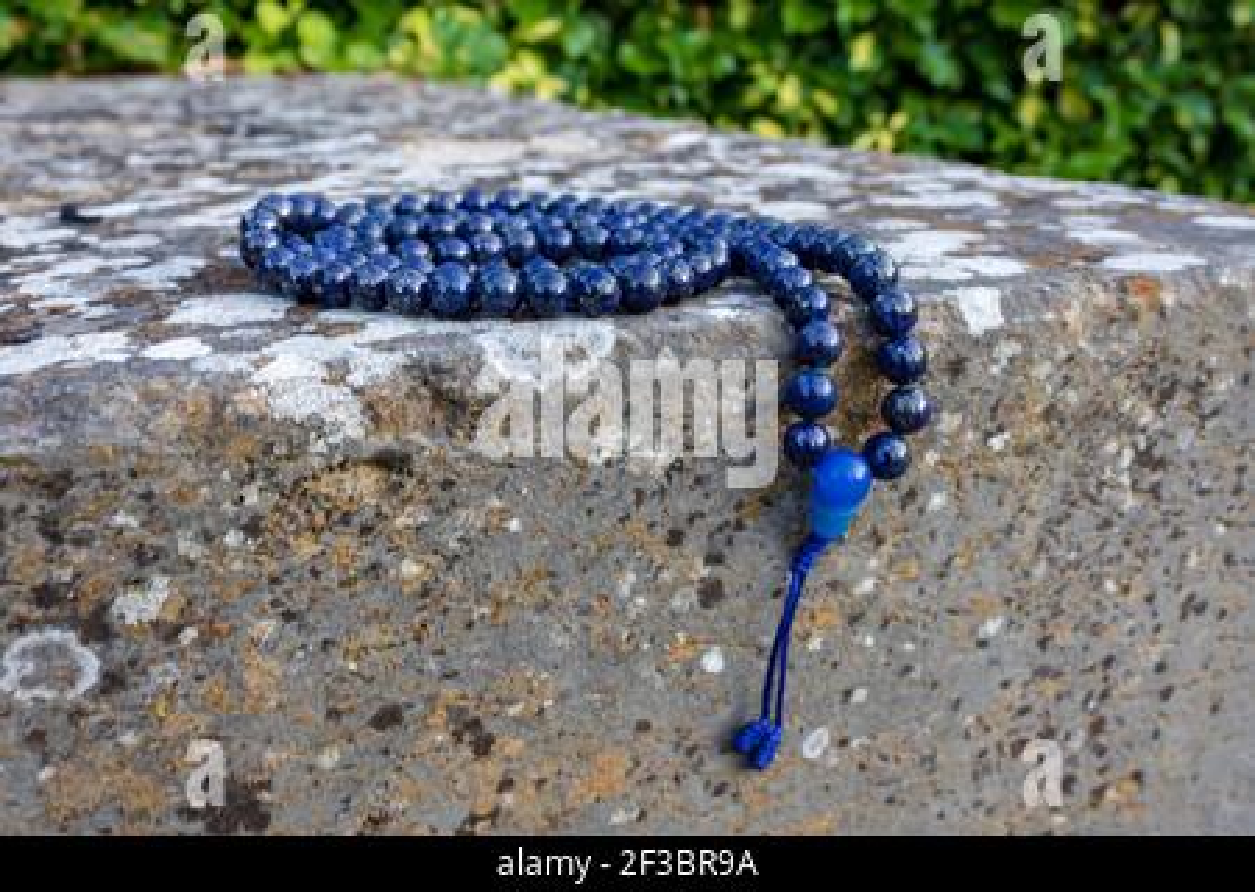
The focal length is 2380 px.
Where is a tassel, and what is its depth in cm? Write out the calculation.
Position in the image: (826, 528)
Endpoints: (751, 765), (849, 450)
Apparent size = √((849 - 751)² + (765 - 450)²) = 330 px
Physical size ≈ 5.3 cm
Distance = focal length · physical size / apparent size = 2380 · 5.3 / 330 = 38.2 cm
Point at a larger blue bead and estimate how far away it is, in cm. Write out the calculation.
Position in the image: (838, 491)
Endpoints: (824, 539), (852, 450)
Apparent size = √((852 - 824)² + (539 - 450)²) = 93 px
Physical size ≈ 1.5 cm
Distance = focal length · physical size / apparent size = 2380 · 1.5 / 93 = 38.4 cm
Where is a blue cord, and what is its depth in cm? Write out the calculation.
Position in the image: (779, 664)
Endpoints: (754, 765), (810, 536)
Apparent size = √((810 - 754)² + (765 - 536)²) = 236 px
Physical size ≈ 4.0 cm
Distance = focal length · physical size / apparent size = 2380 · 4.0 / 236 = 40.3 cm
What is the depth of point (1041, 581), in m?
0.43
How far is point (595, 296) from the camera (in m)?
0.39
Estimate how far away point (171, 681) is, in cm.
37.0
